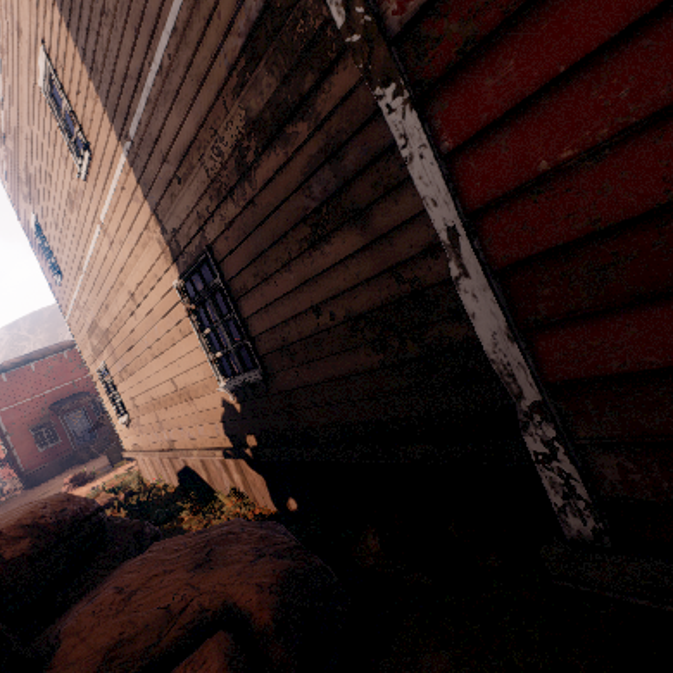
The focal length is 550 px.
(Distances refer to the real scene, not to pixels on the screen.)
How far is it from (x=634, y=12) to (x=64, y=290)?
45.3 ft

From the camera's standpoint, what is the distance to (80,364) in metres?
34.0

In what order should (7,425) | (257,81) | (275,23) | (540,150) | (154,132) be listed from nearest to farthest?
(540,150)
(275,23)
(257,81)
(154,132)
(7,425)

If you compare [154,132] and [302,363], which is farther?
[154,132]

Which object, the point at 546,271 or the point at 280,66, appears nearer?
the point at 546,271

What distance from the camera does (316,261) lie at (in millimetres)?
4364

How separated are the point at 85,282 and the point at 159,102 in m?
6.56

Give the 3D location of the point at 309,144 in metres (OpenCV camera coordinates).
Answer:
(-0.21, -1.35, 3.92)

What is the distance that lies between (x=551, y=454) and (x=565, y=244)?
771mm

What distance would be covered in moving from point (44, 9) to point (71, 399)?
2892 cm

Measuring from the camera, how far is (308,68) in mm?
3637

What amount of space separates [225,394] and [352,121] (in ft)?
14.4

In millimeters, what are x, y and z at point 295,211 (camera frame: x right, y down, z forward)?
(-342, -970, 4323)

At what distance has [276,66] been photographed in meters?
3.84

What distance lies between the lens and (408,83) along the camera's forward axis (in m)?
1.95

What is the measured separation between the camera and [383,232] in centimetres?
366

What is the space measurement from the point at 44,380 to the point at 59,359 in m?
1.66

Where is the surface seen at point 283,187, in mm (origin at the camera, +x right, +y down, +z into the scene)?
(-437, -1162, 4325)

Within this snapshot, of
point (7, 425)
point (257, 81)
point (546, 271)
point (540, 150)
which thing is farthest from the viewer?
point (7, 425)

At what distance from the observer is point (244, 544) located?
13.8 ft

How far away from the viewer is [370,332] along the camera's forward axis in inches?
165

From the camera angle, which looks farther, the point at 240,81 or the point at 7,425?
the point at 7,425

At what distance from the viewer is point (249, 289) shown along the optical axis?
5.39 m
